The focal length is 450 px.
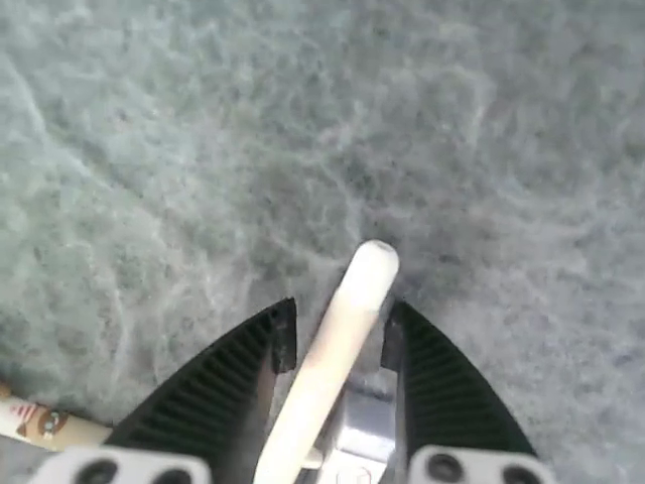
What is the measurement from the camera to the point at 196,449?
8.2 centimetres

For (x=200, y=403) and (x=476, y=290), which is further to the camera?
(x=476, y=290)

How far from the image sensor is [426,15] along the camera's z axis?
4.65 inches

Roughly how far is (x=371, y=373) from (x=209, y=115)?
96mm

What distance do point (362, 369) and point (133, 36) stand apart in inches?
4.80

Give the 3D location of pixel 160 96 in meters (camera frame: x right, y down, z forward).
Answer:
(-0.050, -0.043, 0.134)

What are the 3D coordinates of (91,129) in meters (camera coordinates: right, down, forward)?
(-0.074, -0.035, 0.140)

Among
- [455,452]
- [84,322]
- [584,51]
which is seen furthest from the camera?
[84,322]

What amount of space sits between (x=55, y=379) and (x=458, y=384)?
0.148 meters

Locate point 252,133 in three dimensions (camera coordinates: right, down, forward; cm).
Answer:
(-2.3, -3.2, 13.4)

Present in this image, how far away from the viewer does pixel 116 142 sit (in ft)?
0.461

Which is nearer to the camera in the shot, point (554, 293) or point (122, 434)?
point (122, 434)

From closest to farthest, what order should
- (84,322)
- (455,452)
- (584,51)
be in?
(455,452)
(584,51)
(84,322)

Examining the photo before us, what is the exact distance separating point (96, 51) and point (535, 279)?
145 millimetres

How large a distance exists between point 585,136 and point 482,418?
0.264 feet

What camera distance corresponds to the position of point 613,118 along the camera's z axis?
12.0 centimetres

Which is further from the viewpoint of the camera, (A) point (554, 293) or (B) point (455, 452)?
(A) point (554, 293)

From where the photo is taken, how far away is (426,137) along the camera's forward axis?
127 millimetres

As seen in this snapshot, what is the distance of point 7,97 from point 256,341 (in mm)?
110

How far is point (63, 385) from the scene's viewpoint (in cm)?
16.9

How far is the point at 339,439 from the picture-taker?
14.3cm

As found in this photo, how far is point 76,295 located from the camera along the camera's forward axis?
0.519ft

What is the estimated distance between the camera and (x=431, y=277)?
0.138m
